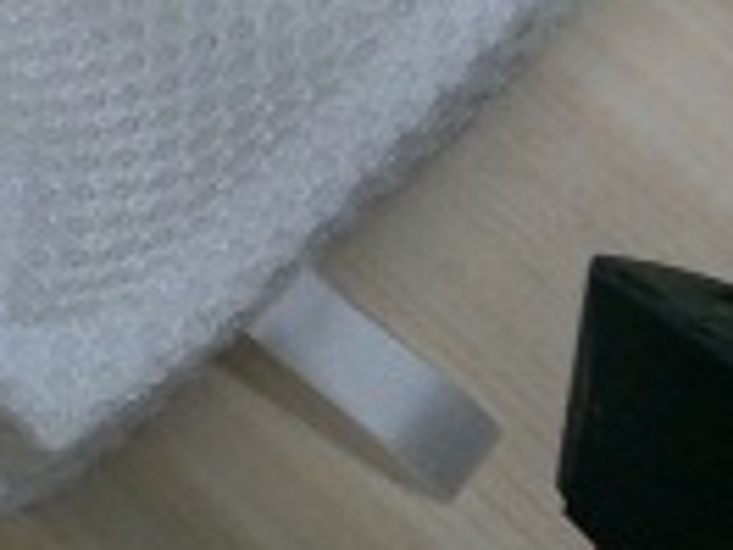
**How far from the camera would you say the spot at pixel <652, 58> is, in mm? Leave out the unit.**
157

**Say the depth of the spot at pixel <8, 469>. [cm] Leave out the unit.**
13.0

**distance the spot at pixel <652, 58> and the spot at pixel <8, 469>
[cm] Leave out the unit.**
9.1

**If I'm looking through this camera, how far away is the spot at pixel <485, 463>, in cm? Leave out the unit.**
14.6

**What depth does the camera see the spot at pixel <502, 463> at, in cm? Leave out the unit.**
14.6

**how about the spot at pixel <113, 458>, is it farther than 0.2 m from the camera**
No.

